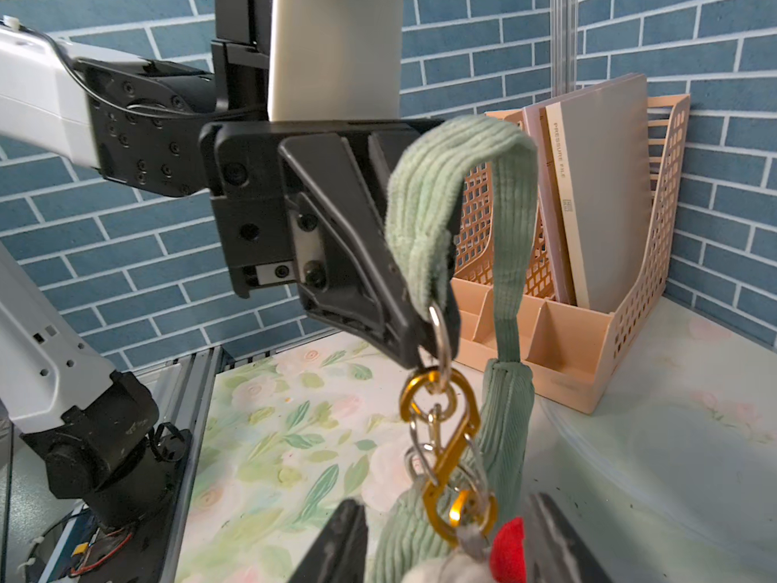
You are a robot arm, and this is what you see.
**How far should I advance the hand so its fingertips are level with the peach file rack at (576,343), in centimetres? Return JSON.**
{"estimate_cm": 33.6}

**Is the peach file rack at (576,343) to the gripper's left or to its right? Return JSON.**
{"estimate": "right"}

